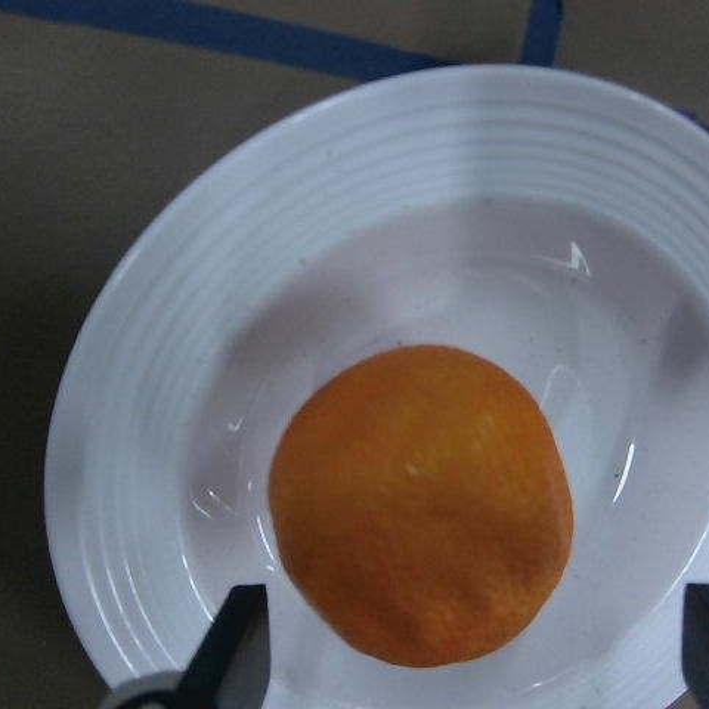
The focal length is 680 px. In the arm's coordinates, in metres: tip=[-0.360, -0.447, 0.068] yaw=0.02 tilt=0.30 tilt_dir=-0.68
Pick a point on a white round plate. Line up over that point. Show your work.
White round plate: pixel (538, 220)
Where the gripper would land: (462, 589)
Offset right in the picture ≈ 0.032 m
Offset up in the picture ≈ 0.083 m
Picture right, in the arm's axes = (cos(yaw), sin(yaw)) = (cos(0.02), sin(0.02)) = (1.000, 0.020)
Picture up, in the arm's axes = (-sin(yaw), cos(yaw)) = (-0.020, 1.000)
Move = offset right × picture right + offset up × picture up = 0.032 × (1.000, 0.020) + 0.083 × (-0.020, 1.000) = (0.030, 0.084) m
New position = tip + move = (-0.360, -0.447) + (0.030, 0.084) = (-0.330, -0.363) m
Length of the move = √(0.030² + 0.084²) = 0.089 m
Lined up before the move (within 0.02 m)? 0.089 ≥ 0.02, so no
